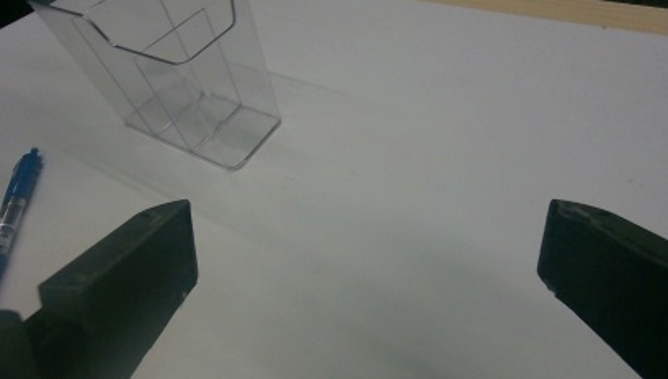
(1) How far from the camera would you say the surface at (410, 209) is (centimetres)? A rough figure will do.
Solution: Approximately 21 centimetres.
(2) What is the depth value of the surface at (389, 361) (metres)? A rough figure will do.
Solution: I'd estimate 0.17 metres.
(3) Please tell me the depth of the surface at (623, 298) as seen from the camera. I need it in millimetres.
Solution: The depth is 68 millimetres.
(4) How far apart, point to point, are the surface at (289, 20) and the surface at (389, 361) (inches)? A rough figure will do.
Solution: Looks like 13 inches.
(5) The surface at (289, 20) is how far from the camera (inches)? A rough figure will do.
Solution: Depth: 15 inches.
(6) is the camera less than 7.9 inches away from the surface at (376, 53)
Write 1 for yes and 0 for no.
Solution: 0
